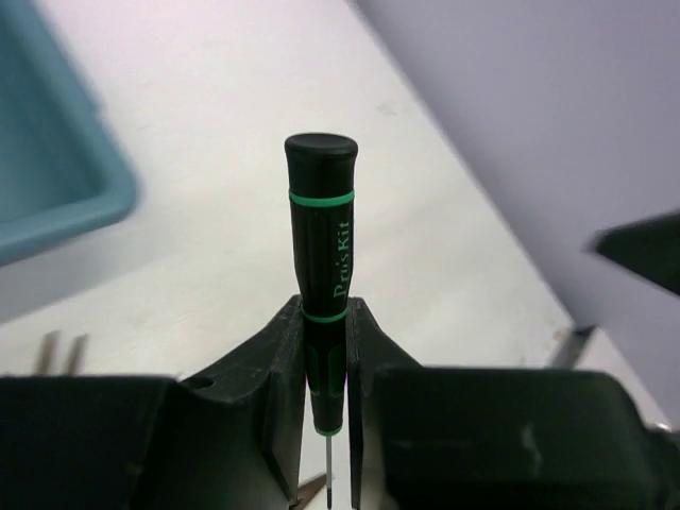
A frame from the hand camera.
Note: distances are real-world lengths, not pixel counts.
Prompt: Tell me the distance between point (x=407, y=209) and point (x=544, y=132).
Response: About 285 millimeters.

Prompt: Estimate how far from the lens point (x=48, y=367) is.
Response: About 275 millimeters.

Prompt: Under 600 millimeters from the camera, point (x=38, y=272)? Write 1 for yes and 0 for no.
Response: 1

